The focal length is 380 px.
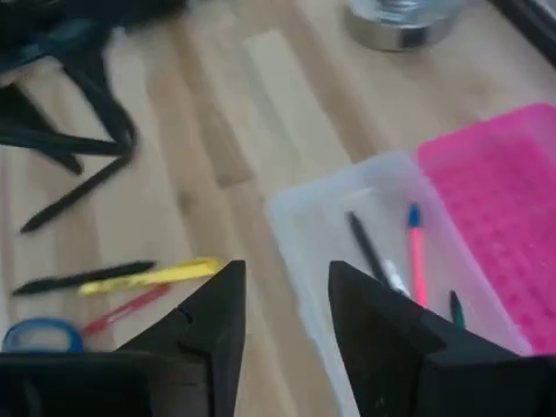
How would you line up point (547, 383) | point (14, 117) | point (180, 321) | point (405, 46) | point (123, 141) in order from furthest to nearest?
point (405, 46) → point (123, 141) → point (14, 117) → point (180, 321) → point (547, 383)

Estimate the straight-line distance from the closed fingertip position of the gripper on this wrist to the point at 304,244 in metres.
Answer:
0.234

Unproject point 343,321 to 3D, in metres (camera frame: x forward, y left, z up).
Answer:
(0.093, -0.016, -0.028)

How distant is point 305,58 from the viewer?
43.3 centimetres

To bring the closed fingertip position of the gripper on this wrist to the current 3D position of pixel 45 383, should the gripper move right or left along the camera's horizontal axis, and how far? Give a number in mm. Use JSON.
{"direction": "left", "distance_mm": 25}

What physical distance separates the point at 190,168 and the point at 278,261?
136mm

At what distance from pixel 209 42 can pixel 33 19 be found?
28.2 centimetres

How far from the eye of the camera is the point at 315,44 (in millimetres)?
440

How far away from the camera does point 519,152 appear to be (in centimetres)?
35.6

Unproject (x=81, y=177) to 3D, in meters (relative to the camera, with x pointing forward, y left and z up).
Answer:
(0.395, 0.214, 0.033)

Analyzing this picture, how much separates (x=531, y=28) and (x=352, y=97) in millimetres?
196

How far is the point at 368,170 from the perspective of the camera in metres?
0.336

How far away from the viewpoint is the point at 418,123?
1.261 ft

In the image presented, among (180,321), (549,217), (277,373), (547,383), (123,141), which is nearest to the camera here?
(547,383)

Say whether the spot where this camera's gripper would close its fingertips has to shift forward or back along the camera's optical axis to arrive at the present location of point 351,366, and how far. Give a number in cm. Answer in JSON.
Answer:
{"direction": "back", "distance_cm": 2.0}

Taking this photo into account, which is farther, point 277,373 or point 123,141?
point 277,373

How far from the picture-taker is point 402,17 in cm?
40.0

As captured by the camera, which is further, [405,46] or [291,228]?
[405,46]

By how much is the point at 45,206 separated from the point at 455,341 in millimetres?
425

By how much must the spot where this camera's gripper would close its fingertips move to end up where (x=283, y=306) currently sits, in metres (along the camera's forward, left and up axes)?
(0.214, -0.001, -0.065)

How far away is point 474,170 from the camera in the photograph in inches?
13.93

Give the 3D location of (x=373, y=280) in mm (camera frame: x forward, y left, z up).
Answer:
(93, -23, -18)

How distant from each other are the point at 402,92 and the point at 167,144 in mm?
254

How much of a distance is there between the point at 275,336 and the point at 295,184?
143 millimetres

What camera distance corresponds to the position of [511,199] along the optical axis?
0.340 meters

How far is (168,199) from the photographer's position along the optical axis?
1.232 feet
